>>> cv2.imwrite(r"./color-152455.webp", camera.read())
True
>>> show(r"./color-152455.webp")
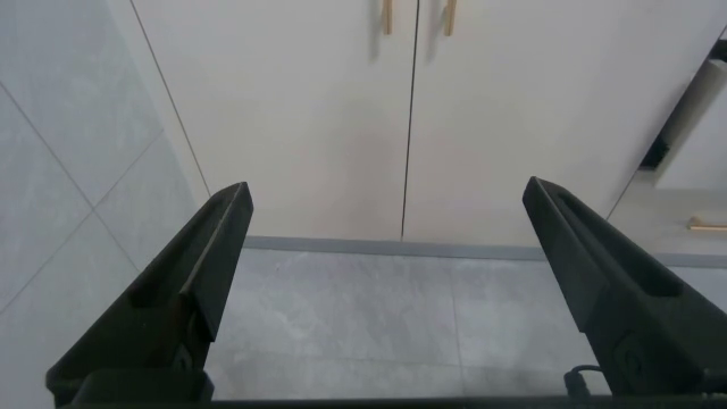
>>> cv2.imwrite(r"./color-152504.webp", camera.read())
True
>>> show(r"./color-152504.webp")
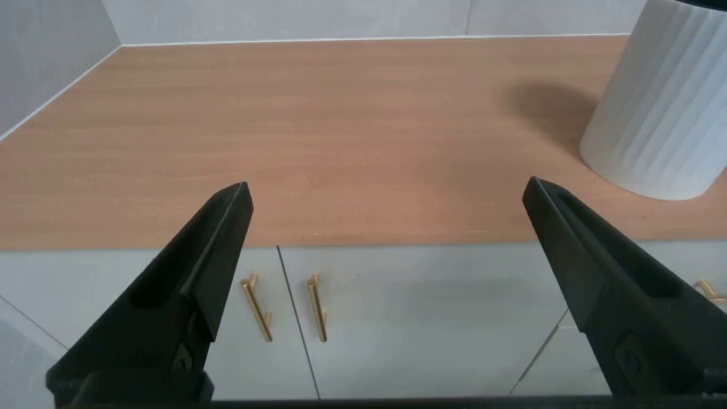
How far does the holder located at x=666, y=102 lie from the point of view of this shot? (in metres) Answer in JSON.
{"answer_m": 0.381}
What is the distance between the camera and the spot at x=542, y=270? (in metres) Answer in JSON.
{"answer_m": 0.474}
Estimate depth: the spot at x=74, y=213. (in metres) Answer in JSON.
{"answer_m": 0.433}
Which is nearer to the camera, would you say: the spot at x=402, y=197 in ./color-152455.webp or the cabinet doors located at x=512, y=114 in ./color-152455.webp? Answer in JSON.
{"answer": "cabinet doors located at x=512, y=114 in ./color-152455.webp"}
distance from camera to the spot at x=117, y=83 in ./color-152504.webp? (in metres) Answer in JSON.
{"answer_m": 0.684}
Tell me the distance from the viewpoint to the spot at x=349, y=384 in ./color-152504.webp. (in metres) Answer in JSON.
{"answer_m": 0.798}
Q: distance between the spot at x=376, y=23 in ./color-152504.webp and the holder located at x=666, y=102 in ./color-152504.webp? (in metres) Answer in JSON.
{"answer_m": 0.607}
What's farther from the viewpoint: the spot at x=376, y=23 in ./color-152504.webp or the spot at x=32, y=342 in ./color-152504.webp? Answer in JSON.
{"answer": "spot at x=376, y=23 in ./color-152504.webp"}
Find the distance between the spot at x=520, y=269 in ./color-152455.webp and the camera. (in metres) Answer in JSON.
{"answer_m": 0.943}
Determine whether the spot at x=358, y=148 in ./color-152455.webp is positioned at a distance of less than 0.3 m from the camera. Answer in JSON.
{"answer": false}
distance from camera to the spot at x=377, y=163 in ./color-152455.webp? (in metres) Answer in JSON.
{"answer_m": 0.711}
